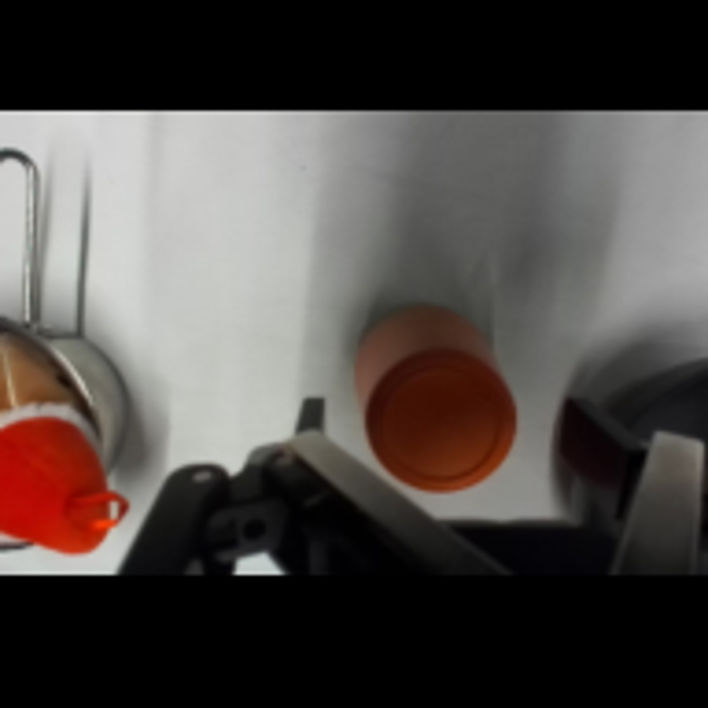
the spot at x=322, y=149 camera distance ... 24.9 cm.
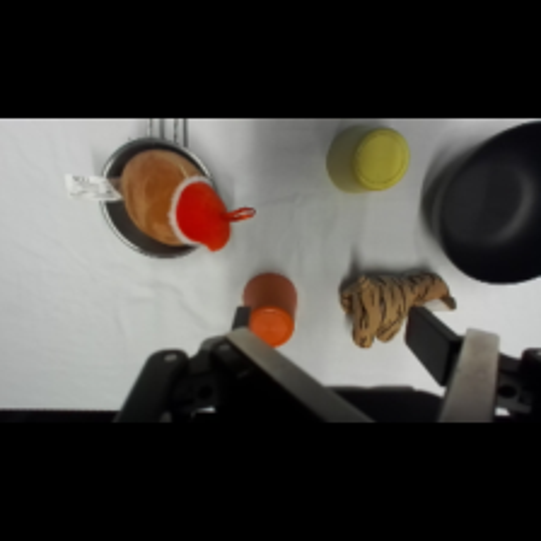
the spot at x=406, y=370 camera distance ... 46.3 cm.
